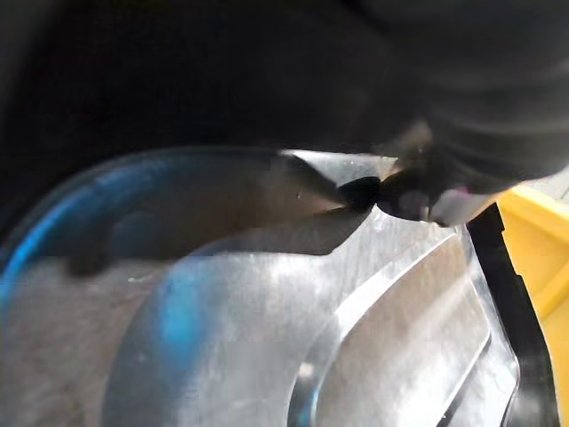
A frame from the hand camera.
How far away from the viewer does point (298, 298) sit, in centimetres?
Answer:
9.1 cm
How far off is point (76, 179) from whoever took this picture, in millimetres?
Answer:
63 mm
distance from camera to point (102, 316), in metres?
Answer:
0.067 m
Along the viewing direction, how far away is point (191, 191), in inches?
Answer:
3.1 in
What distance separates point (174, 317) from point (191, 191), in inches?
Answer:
1.4 in
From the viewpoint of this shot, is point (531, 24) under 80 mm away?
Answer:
Yep
